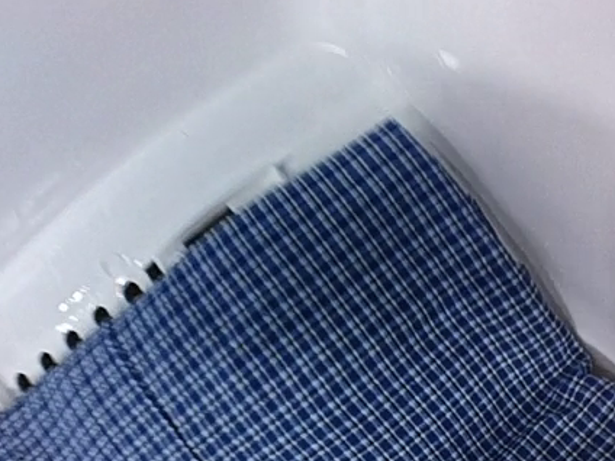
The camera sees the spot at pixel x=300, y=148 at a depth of 21 cm.
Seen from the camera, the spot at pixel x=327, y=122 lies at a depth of 21 cm.
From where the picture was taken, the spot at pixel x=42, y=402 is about 18 cm away.
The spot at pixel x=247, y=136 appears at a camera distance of 21 cm.
